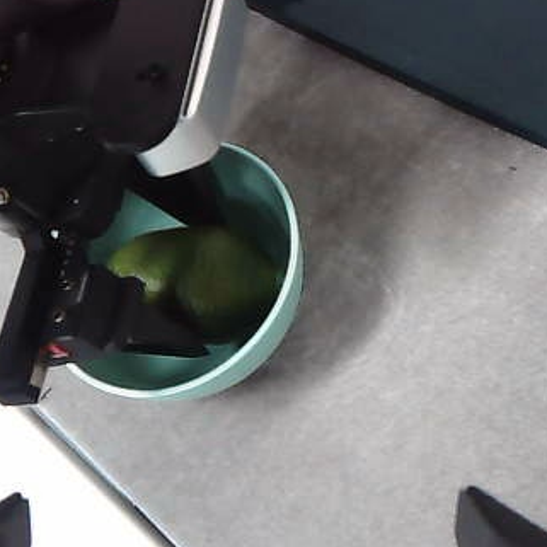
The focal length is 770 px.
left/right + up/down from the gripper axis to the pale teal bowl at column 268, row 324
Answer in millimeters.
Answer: 9 millimeters to the right; 31 millimeters down
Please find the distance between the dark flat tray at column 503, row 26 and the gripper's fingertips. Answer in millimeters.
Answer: about 321 millimeters
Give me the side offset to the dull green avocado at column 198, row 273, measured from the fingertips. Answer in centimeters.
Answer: 1.9 centimeters to the left
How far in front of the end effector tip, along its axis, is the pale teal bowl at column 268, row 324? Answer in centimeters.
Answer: about 16.7 centimeters
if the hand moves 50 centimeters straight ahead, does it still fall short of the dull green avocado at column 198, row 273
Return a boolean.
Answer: false
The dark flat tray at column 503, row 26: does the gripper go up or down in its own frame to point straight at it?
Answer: up
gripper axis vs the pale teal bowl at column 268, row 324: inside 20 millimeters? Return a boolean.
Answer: false
